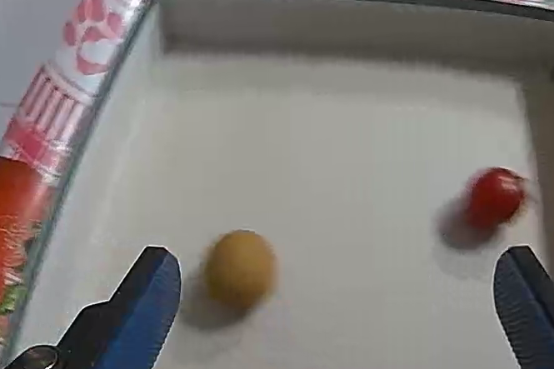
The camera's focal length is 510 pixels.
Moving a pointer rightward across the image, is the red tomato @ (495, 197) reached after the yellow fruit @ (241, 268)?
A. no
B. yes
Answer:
B
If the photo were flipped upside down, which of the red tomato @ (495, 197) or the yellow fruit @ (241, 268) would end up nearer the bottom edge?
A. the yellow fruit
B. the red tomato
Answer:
B
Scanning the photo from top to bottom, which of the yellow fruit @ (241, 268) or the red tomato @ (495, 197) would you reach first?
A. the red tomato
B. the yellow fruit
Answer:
A
